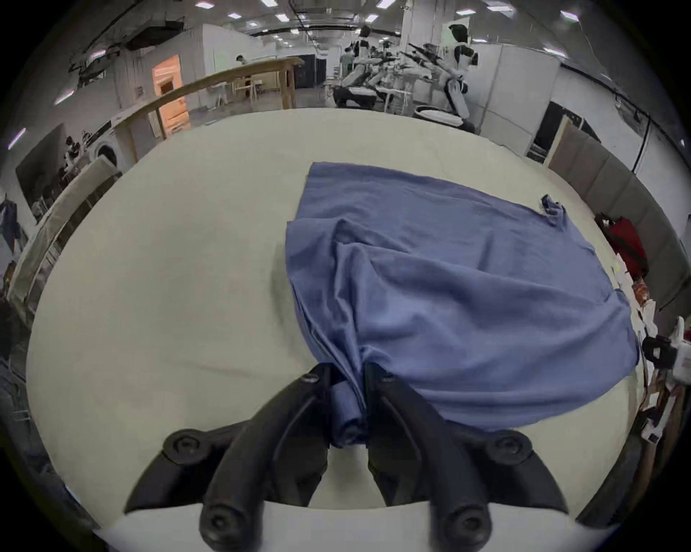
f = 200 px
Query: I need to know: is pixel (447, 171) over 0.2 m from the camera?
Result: yes
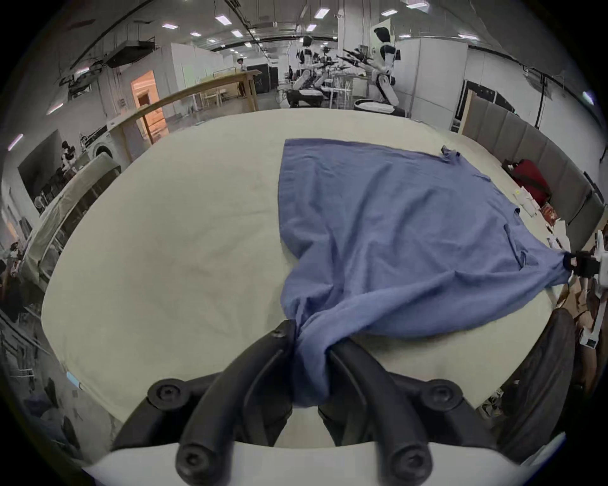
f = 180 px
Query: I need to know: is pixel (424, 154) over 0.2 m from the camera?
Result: yes
